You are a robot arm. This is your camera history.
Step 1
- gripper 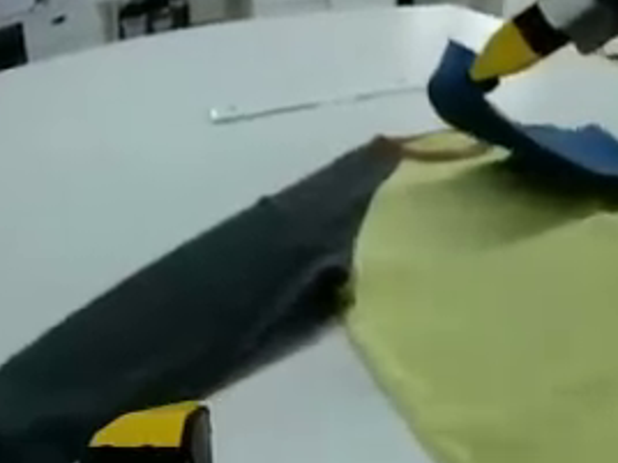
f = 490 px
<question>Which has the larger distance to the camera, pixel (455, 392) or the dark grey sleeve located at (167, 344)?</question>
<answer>dark grey sleeve located at (167, 344)</answer>
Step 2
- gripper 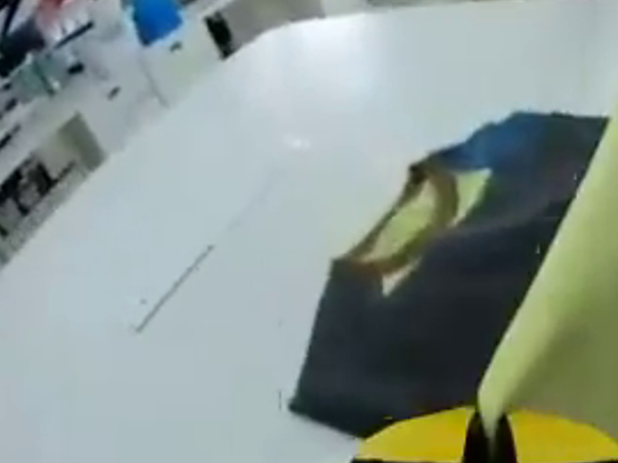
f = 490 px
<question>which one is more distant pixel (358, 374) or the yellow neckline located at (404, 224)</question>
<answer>yellow neckline located at (404, 224)</answer>
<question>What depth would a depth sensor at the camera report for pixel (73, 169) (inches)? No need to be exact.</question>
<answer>159</answer>
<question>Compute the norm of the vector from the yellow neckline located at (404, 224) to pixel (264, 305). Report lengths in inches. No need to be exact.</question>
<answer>5</answer>
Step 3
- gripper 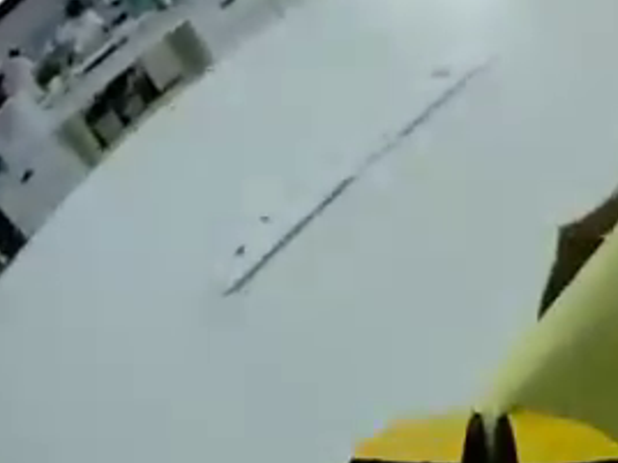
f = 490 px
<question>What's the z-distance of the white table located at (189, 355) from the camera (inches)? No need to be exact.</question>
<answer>13</answer>
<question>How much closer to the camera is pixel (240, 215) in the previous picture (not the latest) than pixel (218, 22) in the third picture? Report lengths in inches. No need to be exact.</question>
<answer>59</answer>
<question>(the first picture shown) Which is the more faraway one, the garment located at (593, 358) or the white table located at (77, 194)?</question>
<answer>white table</answer>
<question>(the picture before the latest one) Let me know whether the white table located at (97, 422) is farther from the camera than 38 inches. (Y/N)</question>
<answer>N</answer>
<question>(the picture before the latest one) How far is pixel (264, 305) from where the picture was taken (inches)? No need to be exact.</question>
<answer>17</answer>
